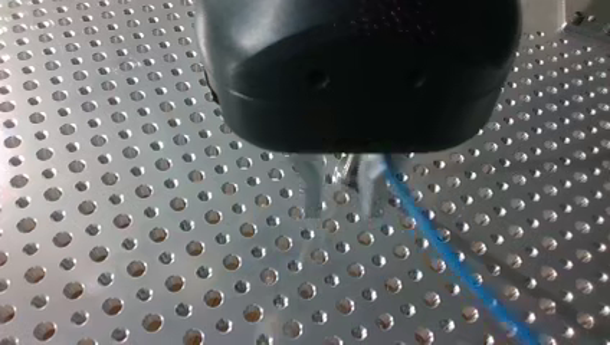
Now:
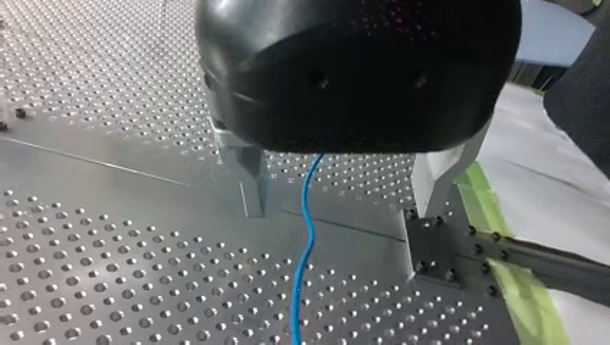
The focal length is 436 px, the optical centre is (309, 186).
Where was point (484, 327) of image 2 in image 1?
out of view
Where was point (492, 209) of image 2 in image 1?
out of view
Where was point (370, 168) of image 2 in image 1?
out of view
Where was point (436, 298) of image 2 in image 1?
[587, 48]
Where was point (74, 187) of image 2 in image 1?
out of view
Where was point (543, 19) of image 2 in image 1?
out of view
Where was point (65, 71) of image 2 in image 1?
out of view
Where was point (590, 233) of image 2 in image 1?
out of view
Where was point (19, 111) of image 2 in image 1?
out of view
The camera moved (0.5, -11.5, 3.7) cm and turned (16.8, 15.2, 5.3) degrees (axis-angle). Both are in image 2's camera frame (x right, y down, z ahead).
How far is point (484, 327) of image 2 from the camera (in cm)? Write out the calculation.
Same point in image 1: out of view, so can't triangulate
Depth ≈ 38.4 cm
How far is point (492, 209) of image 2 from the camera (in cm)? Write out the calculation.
Same point in image 1: out of view, so can't triangulate
Depth ≈ 54.7 cm
